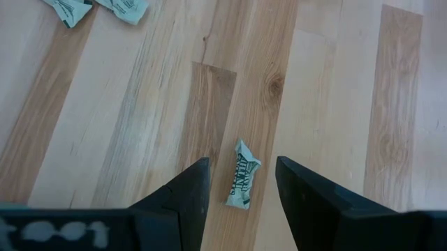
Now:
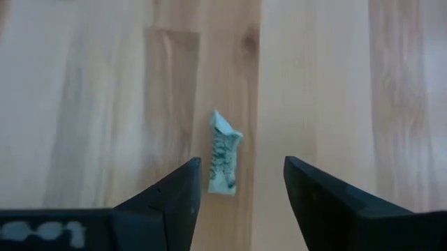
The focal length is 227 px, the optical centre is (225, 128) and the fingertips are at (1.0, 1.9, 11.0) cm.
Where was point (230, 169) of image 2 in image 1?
[247, 188]
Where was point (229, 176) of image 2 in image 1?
[245, 193]
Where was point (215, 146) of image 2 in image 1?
[238, 168]
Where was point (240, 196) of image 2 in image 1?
[250, 212]
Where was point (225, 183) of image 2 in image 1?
[241, 199]
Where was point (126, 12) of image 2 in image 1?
[180, 48]
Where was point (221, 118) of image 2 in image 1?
[245, 147]
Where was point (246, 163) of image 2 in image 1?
[260, 186]
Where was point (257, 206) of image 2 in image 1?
[263, 222]
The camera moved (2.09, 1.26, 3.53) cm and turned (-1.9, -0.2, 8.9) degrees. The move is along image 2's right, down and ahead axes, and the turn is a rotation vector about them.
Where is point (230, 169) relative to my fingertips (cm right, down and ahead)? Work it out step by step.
Same point in image 1: (247, 188)
Lens distortion: small
Corrected for the turn = (247, 188) rotated by (1.9, 0.2, -8.9) degrees = (256, 176)
Shift in x = 256 − 230 = 26 px
Pixels from centre = 256 − 225 = 31 px
Depth = (focal length × move right − pixels from centre × move ahead) / shift = (227 × 2.09 − 31 × 3.53) / 26 = (474.43 − 109.43) / 26 = 365 / 26 = 14.0 cm
Right of the camera = (x − centre x) × depth / focal length = (230 − 225) × 14.0 / 227 = 0.3 cm
Down from the camera = (y − centre y) × depth / focal length = (169 − 128) × 14.0 / 227 = 2.5 cm
From the fingertips = (right, down, depth) − fingertips = (0.3, 2.5, 14.0) − (1.0, 1.9, 11.0) = (-0.7, 0.6, 3.0) cm
Between the fingers? no
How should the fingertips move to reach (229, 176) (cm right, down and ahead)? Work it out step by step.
Same point in image 1: (245, 193)
Lens distortion: small
Corrected for the turn = (245, 193) rotated by (1.9, 0.2, -8.9) degrees = (255, 181)
Shift in x = 255 − 229 = 26 px
Pixels from centre = 255 − 225 = 30 px
Depth = (focal length × move right − pixels from centre × move ahead) / shift = (227 × 2.09 − 30 × 3.53) / 26 = (474.43 − 105.9) / 26 = 368.53 / 26 = 14.2 cm
Right of the camera = (x − centre x) × depth / focal length = (229 − 225) × 14.2 / 227 = 0.3 cm
Down from the camera = (y − centre y) × depth / focal length = (176 − 128) × 14.2 / 227 = 3.0 cm
From the fingertips = (right, down, depth) − fingertips = (0.3, 3.0, 14.2) − (1.0, 1.9, 11.0) = (-0.7, 1.1, 3.2) cm
Between the fingers? no
